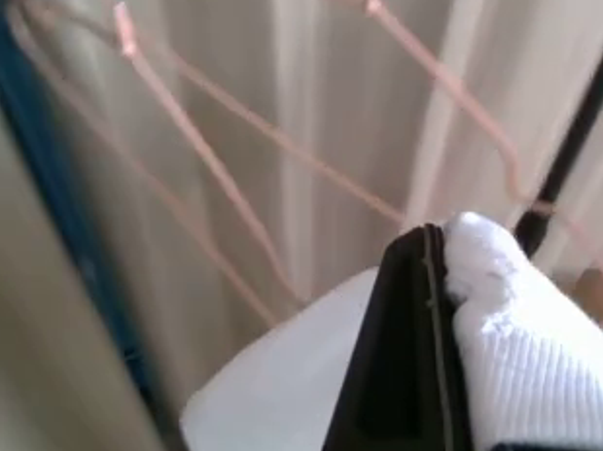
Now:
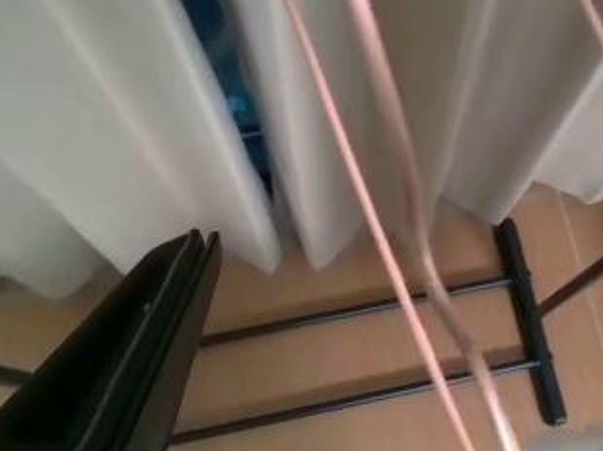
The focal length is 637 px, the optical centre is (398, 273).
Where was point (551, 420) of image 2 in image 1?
out of view
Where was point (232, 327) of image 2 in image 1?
out of view
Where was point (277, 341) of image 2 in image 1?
out of view
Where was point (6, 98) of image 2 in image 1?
out of view
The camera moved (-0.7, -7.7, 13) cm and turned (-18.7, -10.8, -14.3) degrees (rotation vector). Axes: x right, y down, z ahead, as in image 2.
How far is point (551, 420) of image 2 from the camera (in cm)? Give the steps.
Match in image 1: out of view, so can't triangulate
Estimated depth ≈ 115.8 cm
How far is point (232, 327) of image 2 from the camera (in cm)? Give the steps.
Match in image 1: out of view, so can't triangulate
Estimated depth ≈ 118.2 cm
